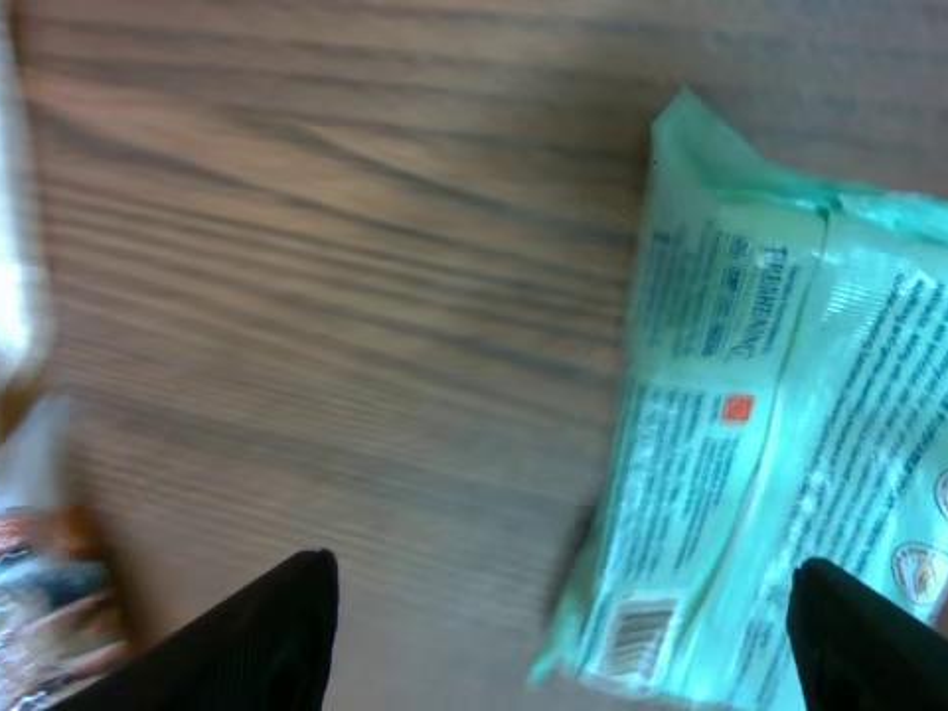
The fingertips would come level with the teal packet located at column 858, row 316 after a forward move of 2.4 cm.
